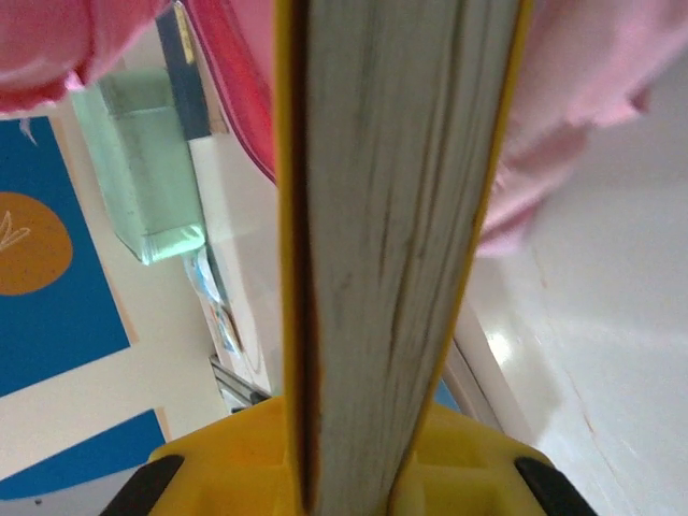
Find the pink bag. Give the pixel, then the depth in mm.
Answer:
(579,86), 167 mm

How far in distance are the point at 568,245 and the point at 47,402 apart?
808 millimetres

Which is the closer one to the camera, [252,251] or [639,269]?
[639,269]

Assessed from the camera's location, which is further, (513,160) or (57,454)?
(57,454)

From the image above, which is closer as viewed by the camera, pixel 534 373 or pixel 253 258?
pixel 534 373

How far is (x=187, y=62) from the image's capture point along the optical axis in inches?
17.70

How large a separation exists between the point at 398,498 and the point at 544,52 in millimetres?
183

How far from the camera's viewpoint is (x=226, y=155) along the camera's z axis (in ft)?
1.540

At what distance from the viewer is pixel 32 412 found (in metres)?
0.678

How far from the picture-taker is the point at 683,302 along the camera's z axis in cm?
16.1

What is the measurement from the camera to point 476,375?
26.2 cm

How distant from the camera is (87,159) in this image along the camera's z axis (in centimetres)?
72.1

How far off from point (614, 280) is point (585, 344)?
0.122 ft

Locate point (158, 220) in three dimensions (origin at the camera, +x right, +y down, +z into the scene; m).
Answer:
(-0.247, -0.050, 0.568)

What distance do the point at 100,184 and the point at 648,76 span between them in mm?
752

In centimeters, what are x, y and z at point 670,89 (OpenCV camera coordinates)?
(11.4, -5.8, 14.5)

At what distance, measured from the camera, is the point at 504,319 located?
23.2cm

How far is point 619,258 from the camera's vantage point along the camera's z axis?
175mm
